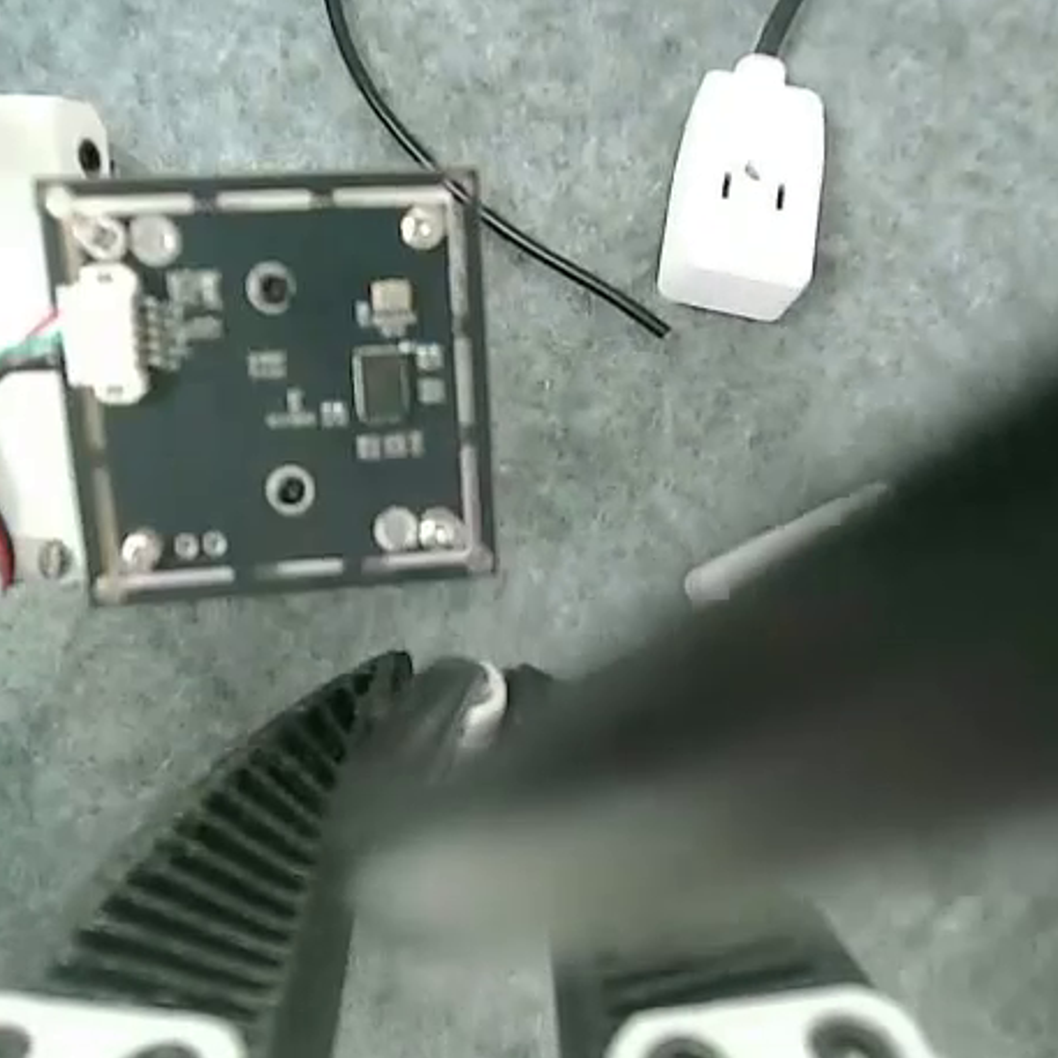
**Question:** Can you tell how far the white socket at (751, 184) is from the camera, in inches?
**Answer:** Its depth is about 9.0 inches.

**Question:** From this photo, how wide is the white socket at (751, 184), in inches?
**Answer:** Just about 1.3 inches.

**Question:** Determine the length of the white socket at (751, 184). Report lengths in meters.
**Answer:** Roughly 0.062 meters at its longest.

